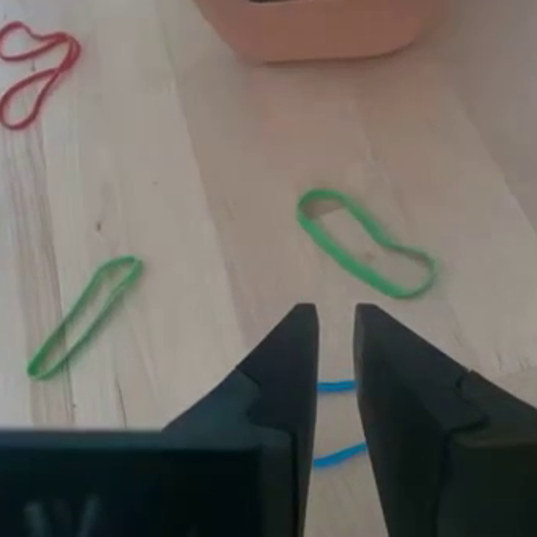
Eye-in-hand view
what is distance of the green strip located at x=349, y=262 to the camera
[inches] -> 9.6 inches
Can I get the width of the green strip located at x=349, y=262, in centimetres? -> 2.8 centimetres
